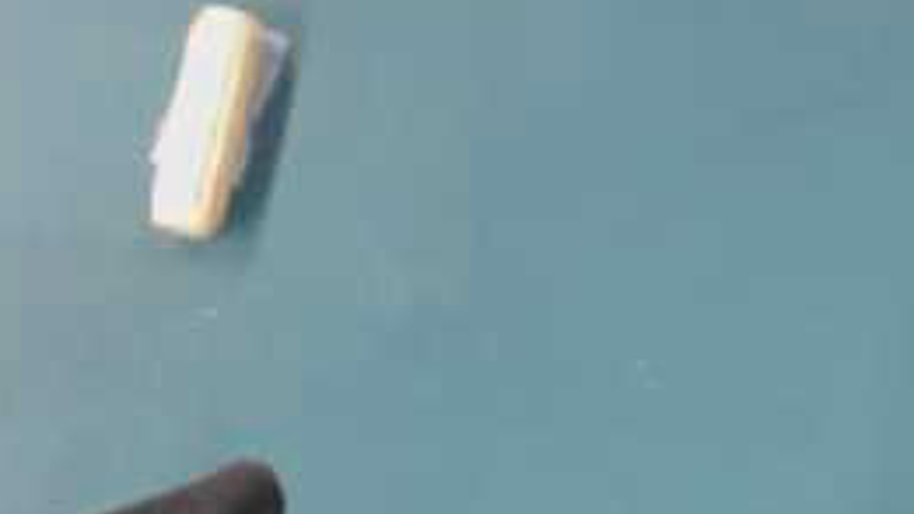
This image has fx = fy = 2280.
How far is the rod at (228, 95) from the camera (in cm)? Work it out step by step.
Real size ≈ 2.5 cm
Edge pixels: (192, 241), (250, 10)
Apparent size = sqrt((250 - 192)^2 + (241 - 10)^2) = 238 px
Depth = focal length * real size / apparent size = 2280 * 2.5 / 238 = 23.9 cm
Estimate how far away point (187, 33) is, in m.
0.243
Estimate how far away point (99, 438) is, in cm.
24.0
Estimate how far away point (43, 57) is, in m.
0.243
